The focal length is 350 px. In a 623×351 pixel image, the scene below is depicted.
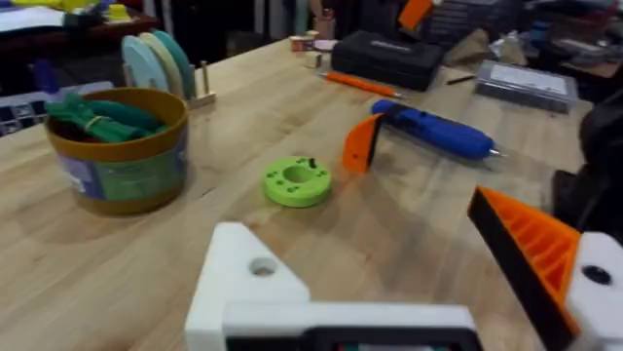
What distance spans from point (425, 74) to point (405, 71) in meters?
0.043

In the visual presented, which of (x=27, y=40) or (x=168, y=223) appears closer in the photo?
(x=168, y=223)

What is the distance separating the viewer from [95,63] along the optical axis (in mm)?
1564

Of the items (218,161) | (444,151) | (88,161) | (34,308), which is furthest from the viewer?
(444,151)

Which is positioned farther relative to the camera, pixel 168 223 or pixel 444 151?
pixel 444 151

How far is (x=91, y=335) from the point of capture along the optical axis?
0.936 feet

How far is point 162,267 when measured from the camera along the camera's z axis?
34.4 cm

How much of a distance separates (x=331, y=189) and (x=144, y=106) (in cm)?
26.1

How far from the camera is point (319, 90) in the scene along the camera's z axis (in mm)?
732

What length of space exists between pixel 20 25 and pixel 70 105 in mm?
1169

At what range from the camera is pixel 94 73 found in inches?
61.67

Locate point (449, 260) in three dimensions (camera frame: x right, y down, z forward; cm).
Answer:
(15.1, 8.8, 38.0)

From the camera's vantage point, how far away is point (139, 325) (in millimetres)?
295

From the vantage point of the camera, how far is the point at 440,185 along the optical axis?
0.490 metres

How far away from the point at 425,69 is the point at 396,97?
86mm

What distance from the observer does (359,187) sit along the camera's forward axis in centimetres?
47.2

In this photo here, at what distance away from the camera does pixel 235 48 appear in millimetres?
2460

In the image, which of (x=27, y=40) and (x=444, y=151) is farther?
(x=27, y=40)

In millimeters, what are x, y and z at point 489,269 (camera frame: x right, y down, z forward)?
(190, 95, 374)

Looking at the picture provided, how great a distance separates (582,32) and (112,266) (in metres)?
1.738

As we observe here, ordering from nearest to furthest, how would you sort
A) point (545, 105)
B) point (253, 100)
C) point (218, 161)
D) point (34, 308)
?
point (34, 308) < point (218, 161) < point (253, 100) < point (545, 105)

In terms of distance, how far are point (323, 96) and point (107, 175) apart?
0.451m

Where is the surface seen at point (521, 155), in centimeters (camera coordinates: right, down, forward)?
(34.3, -3.8, 57.3)
